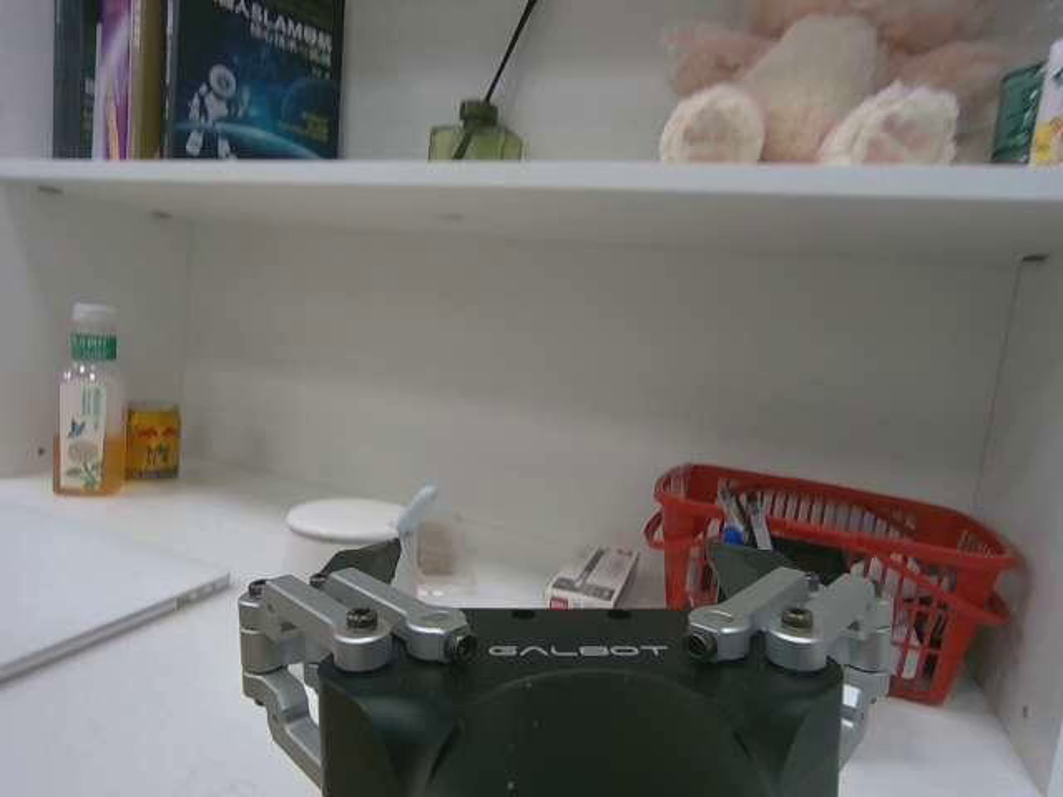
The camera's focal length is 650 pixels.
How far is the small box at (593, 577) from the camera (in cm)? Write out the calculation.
Real size ≈ 7.0 cm
Edge pixels: (553, 577), (630, 577)
Size in the image = 630 - 553 = 77 px
Distance from the camera = focal length * real size / size in the image = 650 * 7.0 / 77 = 59.1 cm
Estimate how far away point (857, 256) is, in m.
0.57
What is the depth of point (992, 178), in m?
0.35
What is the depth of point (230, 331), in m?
0.88
